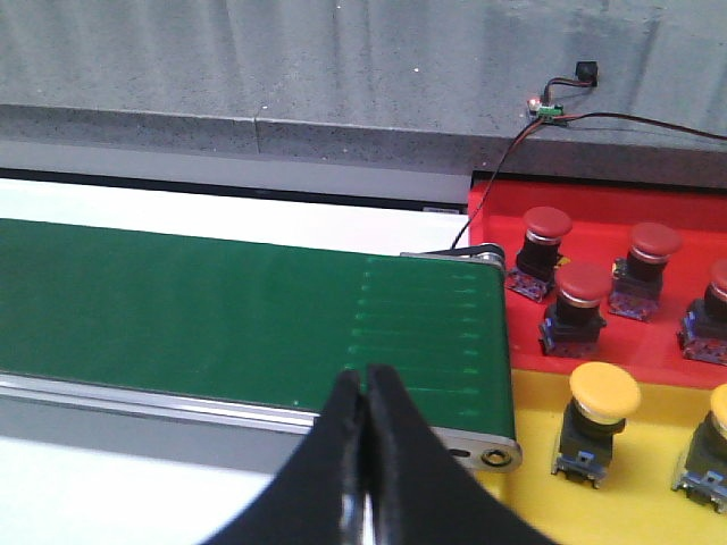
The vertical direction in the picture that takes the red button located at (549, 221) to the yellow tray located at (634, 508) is down.
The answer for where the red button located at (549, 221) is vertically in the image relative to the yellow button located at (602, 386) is up.
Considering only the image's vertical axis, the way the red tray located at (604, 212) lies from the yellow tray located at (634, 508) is up.
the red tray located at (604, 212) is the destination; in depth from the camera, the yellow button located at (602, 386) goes farther
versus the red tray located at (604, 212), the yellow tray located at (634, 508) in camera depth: closer
